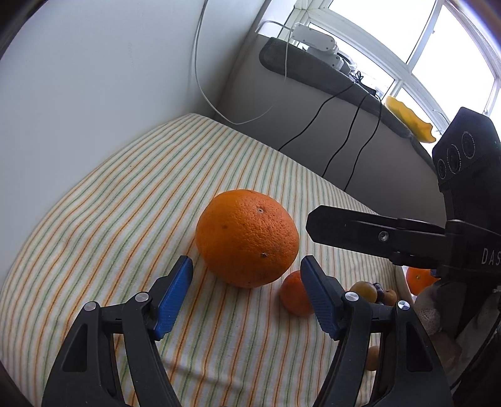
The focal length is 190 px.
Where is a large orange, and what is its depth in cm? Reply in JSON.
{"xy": [246, 236], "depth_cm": 10.7}
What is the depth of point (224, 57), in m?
0.299
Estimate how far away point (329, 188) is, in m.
0.304
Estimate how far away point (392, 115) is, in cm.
33.8
